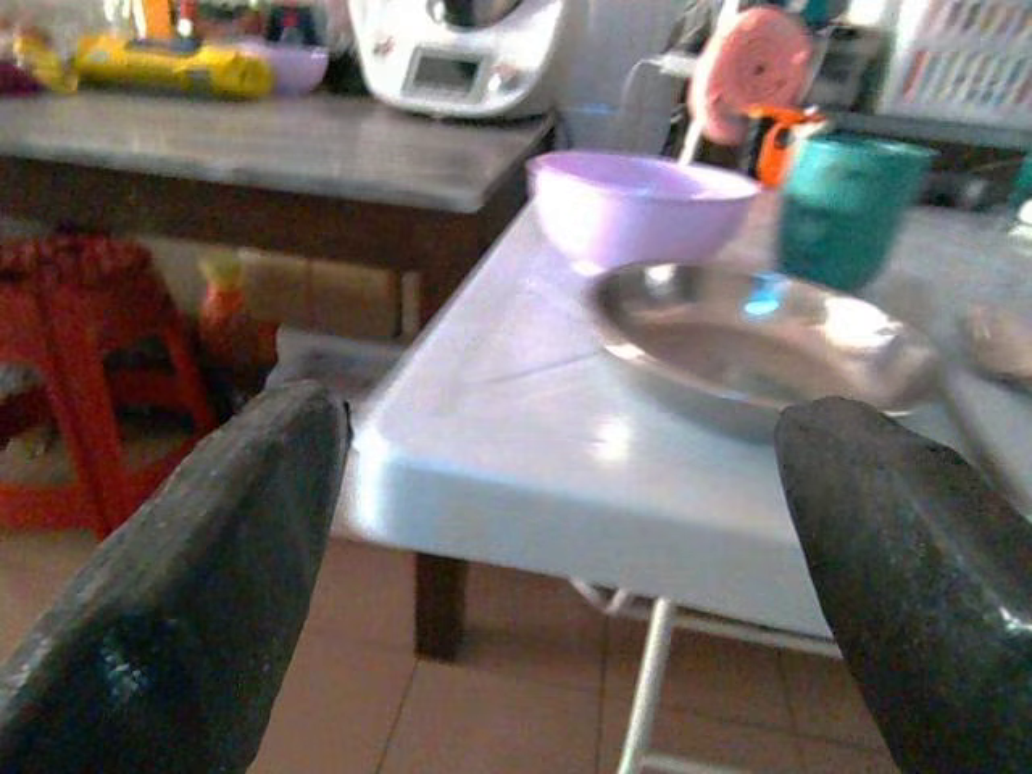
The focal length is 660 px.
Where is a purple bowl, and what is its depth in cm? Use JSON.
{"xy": [610, 208], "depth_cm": 38.6}
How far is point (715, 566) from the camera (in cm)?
23.5
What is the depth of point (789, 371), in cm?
33.0
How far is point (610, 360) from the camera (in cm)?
32.9
